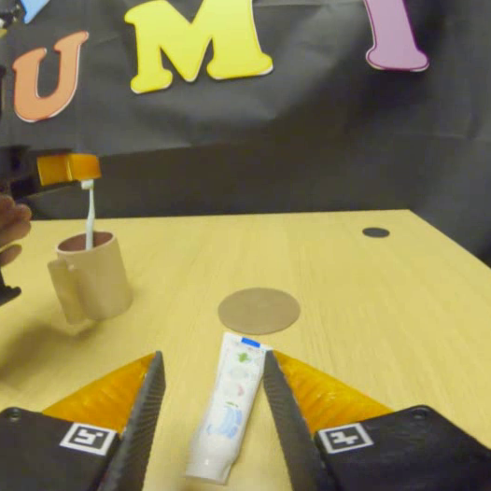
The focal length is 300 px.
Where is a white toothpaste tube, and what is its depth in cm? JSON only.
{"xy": [242, 353], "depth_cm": 22.9}
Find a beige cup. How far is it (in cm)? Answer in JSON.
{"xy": [89, 275], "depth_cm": 30.2}
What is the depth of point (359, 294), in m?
0.325
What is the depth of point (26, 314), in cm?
33.1
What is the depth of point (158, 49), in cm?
62.9
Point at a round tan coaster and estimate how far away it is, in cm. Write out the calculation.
Pixel: (259, 311)
Opposite edges: (217, 311), (299, 311)
Size in pixels = 299 - 217 = 82 px
Physical size: about 9.2 cm
Depth = focal length * physical size / size in pixels = 300 * 9.2 / 82 = 33.7 cm
